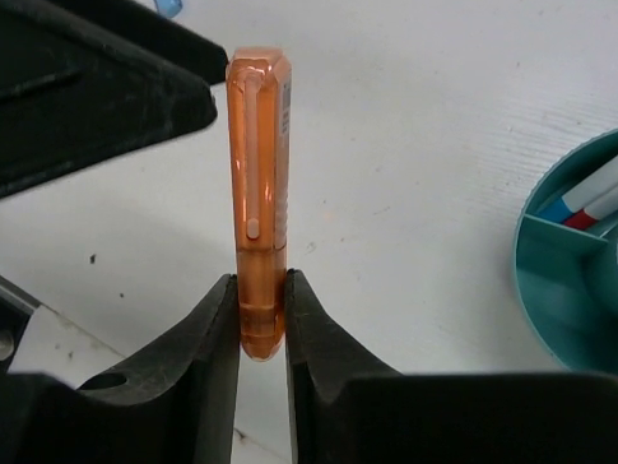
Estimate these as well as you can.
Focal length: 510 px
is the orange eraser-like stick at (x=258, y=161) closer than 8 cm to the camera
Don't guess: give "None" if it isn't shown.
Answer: No
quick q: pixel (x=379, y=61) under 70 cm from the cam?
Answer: Yes
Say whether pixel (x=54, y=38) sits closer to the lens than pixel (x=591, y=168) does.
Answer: Yes
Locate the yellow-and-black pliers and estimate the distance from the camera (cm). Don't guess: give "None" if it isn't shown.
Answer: None
